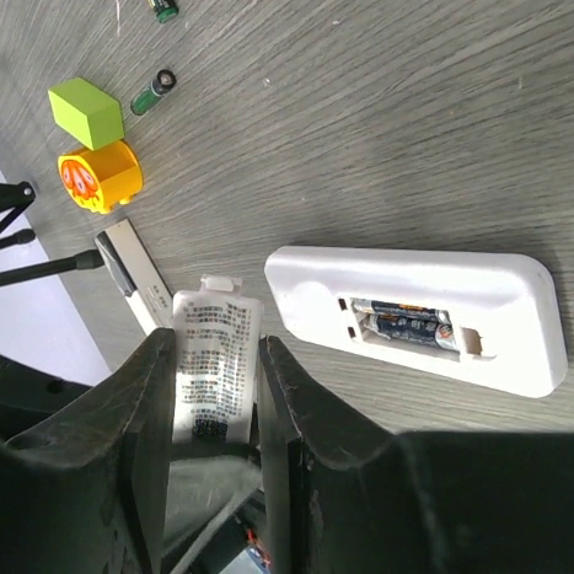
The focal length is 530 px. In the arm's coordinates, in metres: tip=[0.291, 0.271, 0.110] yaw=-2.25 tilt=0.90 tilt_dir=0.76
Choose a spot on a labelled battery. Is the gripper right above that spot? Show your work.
Labelled battery: at (430, 333)
Spot straight below the gripper: (218, 340)
Offset right in the picture ≈ 0.026 m
Offset up in the picture ≈ -0.032 m
Picture right, in the arm's axes = (cos(yaw), sin(yaw)) = (cos(-2.25), sin(-2.25)) = (-0.628, -0.778)
Picture up, in the arm's axes = (-sin(yaw), cos(yaw)) = (0.778, -0.628)
Move = offset right × picture right + offset up × picture up = 0.026 × (-0.628, -0.778) + (-0.032) × (0.778, -0.628) = (-0.041, 0.000) m
Goal = tip + move = (0.291, 0.271) + (-0.041, 0.000) = (0.250, 0.271) m
Length of the move = √((-0.041)² + 0.000²) = 0.041 m
Lined up (within 0.02 m)? 0.041 ≥ 0.02, so no
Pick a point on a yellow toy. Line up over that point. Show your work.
Yellow toy: at (101, 173)
Spot straight below the gripper: (218, 340)
Offset right in the picture ≈ -0.200 m
Offset up in the picture ≈ -0.073 m, ignoring height (the point only appears above the landing spot because of the viewpoint)
Picture right, in the arm's axes = (cos(yaw), sin(yaw)) = (cos(-2.25), sin(-2.25)) = (-0.628, -0.778)
Picture up, in the arm's axes = (-sin(yaw), cos(yaw)) = (0.778, -0.628)
Move = offset right × picture right + offset up × picture up = -0.200 × (-0.628, -0.778) + (-0.073) × (0.778, -0.628) = (0.069, 0.201) m
Goal = tip + move = (0.291, 0.271) + (0.069, 0.201) = (0.360, 0.472) m
Length of the move = √(0.069² + 0.201²) = 0.213 m
Already lined up (within 0.02 m)? 0.213 ≥ 0.02, so no
